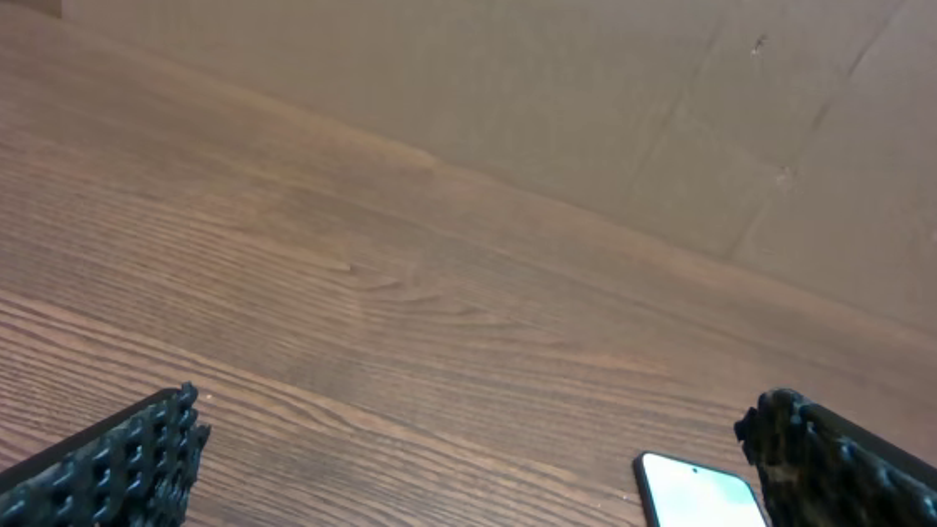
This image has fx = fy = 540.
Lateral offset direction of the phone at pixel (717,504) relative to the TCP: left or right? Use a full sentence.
To line up with the phone at pixel (717,504), the gripper must shift right.
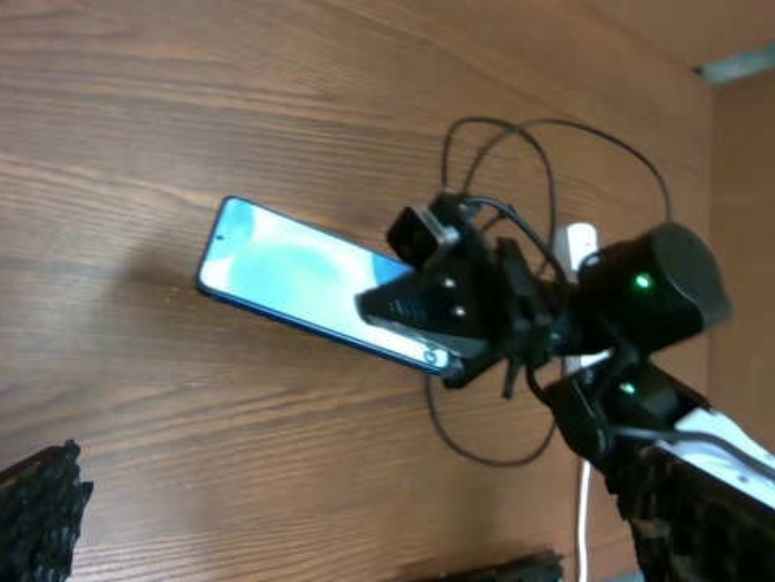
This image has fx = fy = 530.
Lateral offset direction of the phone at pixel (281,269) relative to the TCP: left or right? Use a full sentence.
To line up with the phone at pixel (281,269), the gripper must shift left.
